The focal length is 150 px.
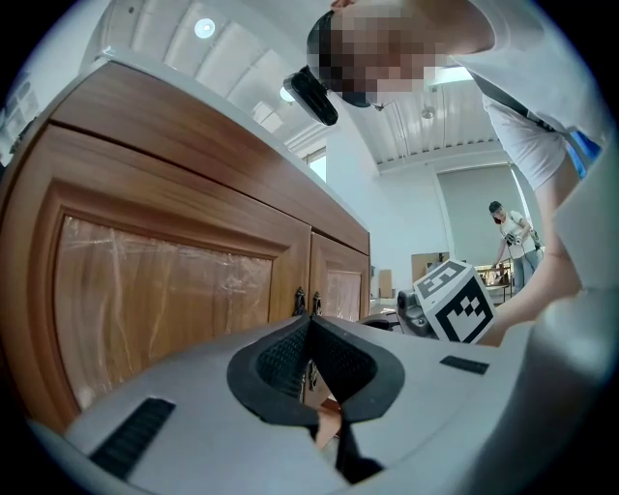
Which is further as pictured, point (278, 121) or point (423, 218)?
point (278, 121)

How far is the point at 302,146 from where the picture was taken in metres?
5.130

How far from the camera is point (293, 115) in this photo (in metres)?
4.659

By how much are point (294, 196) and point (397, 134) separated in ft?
10.723

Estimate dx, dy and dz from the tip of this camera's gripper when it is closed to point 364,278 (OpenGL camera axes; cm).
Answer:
(15.0, -4.5, -29.5)

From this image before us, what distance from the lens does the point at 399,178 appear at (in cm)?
274.0

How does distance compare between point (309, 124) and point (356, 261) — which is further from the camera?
point (309, 124)

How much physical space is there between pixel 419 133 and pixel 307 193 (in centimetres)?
338.5

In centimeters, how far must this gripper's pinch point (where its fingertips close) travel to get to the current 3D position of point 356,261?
28.1

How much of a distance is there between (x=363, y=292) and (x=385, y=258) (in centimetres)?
266.1

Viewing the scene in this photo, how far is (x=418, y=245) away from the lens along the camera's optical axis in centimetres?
235.9

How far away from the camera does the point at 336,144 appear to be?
4045 millimetres

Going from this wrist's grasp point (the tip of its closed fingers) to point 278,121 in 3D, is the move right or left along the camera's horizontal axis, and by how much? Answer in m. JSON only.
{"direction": "left", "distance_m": 1.208}

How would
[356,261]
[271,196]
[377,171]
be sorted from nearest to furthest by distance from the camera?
[271,196] < [356,261] < [377,171]

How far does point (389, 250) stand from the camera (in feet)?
8.786

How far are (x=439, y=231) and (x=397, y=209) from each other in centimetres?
92.6

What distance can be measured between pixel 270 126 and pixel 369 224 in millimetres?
5300

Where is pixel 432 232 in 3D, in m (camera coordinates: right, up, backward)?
(2.269, 0.238, -2.220)

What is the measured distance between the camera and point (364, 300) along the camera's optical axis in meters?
0.400

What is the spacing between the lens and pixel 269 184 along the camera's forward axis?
167 millimetres

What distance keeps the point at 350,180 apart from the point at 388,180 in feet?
3.145

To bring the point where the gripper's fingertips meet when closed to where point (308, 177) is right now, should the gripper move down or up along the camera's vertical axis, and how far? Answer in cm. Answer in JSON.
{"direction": "up", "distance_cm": 16.5}

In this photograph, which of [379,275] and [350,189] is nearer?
[379,275]

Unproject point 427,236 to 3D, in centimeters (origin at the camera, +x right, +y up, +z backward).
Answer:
(218.8, 16.7, -227.0)

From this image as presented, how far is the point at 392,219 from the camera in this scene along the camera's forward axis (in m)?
2.739

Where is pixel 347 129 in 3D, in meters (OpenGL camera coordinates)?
(0.607, 1.883, -1.943)

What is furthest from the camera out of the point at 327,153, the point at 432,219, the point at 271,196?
the point at 327,153
